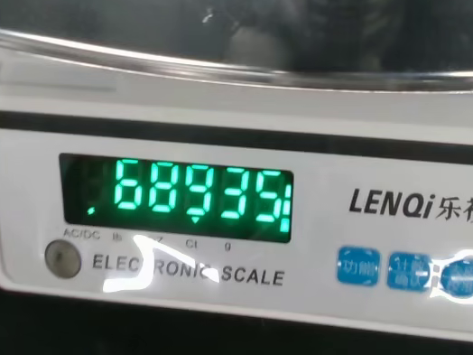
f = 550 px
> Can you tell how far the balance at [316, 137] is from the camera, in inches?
6.6 inches
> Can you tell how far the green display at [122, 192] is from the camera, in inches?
7.1 inches
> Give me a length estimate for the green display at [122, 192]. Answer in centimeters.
7.6 centimeters
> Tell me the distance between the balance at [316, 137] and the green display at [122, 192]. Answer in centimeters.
6.7 centimeters
